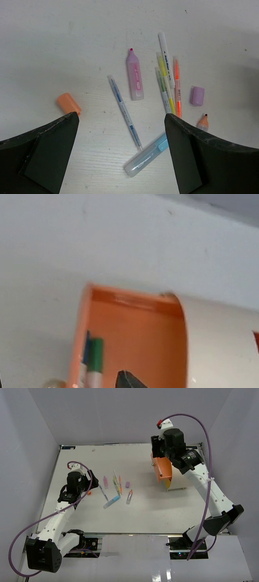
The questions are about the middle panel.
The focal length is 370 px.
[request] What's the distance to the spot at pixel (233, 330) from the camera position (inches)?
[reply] 11.3in
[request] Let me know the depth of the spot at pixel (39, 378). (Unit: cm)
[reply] 46.8cm
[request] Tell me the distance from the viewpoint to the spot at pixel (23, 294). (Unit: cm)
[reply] 50.5cm
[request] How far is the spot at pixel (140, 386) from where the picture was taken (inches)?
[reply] 4.8in
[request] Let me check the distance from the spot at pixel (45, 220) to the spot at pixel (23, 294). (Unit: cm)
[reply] 12.2cm
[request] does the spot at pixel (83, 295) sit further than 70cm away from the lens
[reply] no
